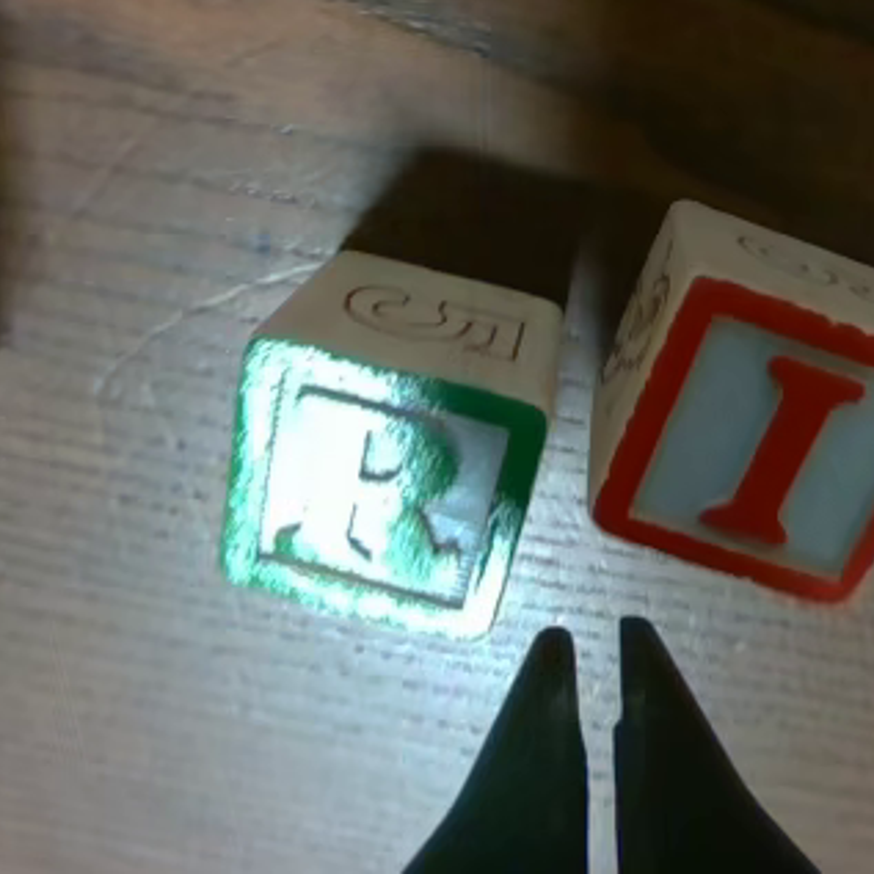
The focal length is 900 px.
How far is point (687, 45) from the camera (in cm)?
10.0
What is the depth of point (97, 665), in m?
0.139
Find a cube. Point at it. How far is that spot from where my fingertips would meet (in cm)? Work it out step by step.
Where the fingertips would meet: pixel (568, 702), depth: about 9.5 cm
Cube: pixel (398, 365), depth: about 8.4 cm
Forward = object depth - fingertip depth = 8.4 - 9.5 = -1.1 cm
Right of the fingertips: about -1.6 cm
Down from the fingertips: about -3.6 cm
Straight-line distance = sqrt(forward^2 + right^2 + down^2) = sqrt((-1.1)^2 + (-1.6)^2 + (-3.6)^2) = 4.1 cm
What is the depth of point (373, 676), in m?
0.137
